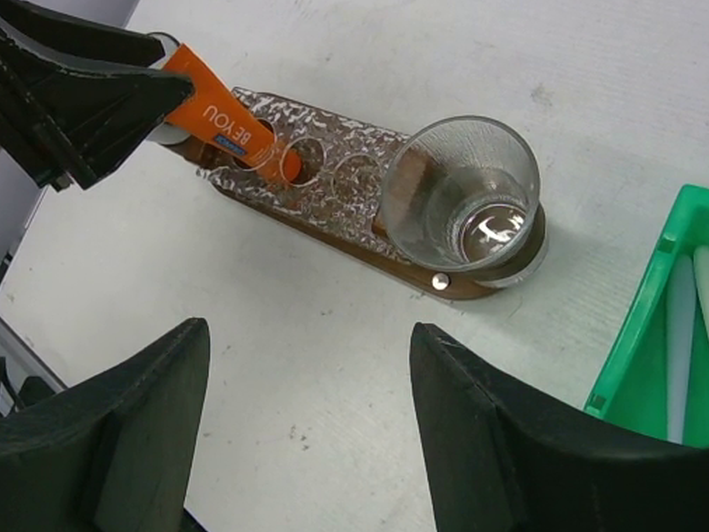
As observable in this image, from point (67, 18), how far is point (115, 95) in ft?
0.20

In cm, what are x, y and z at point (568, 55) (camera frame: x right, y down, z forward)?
(15.7, -15.5, 41.4)

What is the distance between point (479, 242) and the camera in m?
0.34

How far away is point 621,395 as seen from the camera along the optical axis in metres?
0.36

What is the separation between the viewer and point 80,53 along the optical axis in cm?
30.3

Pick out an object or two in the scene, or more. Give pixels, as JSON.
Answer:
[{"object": "clear cup", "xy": [458, 195]}]

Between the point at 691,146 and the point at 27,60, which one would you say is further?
the point at 691,146

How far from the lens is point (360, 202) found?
1.160 feet

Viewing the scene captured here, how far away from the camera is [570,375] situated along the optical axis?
1.228 feet

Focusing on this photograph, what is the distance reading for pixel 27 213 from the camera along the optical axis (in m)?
0.69

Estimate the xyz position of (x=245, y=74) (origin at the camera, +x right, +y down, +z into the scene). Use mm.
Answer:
(-108, -190, 540)

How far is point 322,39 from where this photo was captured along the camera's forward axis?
50.9 centimetres

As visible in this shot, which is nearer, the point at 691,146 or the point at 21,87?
the point at 21,87

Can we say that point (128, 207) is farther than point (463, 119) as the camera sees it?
Yes

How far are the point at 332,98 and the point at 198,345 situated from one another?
396 mm

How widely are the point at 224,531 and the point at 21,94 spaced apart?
0.38m

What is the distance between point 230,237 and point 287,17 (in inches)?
8.75

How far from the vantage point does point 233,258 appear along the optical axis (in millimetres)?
506
